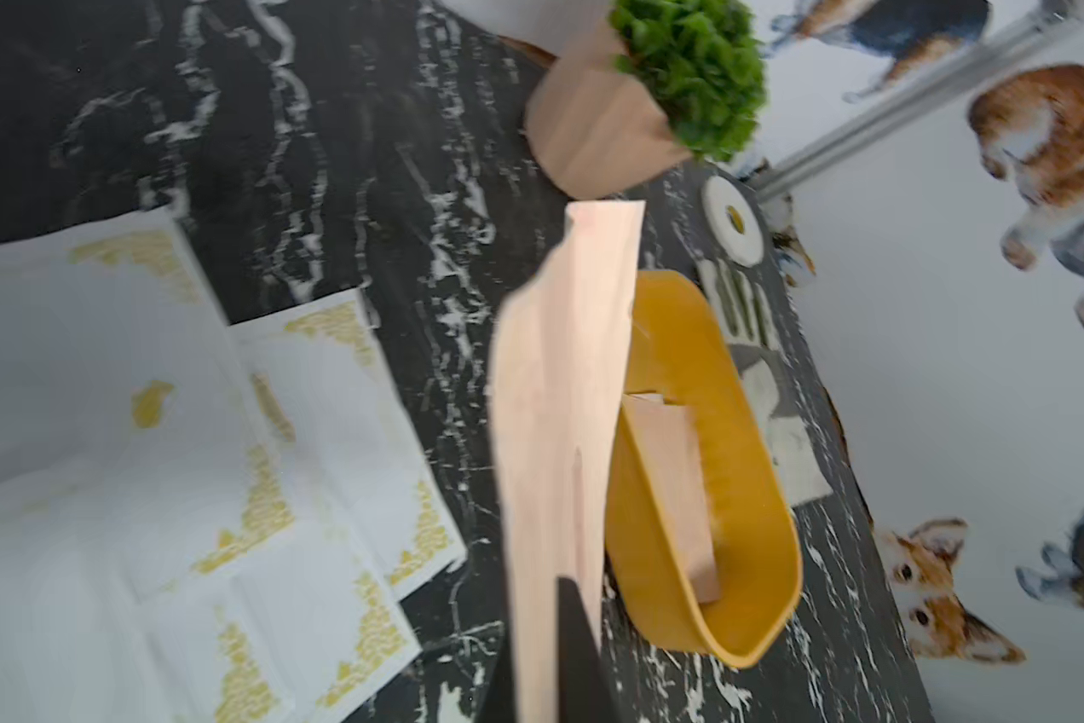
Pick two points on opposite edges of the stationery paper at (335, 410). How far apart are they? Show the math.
Physical span ≈ 14.2 cm
Edge pixels: (293, 308), (410, 591)
Span in the image = √((410 - 293)² + (591 - 308)²) = 306 px
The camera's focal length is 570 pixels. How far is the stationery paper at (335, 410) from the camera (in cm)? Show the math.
Depth = focal length × physical span / span in the image = 570 × 14.2 / 306 = 26.5 cm
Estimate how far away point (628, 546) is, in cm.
35.5
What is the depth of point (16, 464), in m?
0.195
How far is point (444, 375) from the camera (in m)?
0.344
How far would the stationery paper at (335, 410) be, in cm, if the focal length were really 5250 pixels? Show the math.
Depth = focal length × physical span / span in the image = 5250 × 14.2 / 306 = 243.6 cm
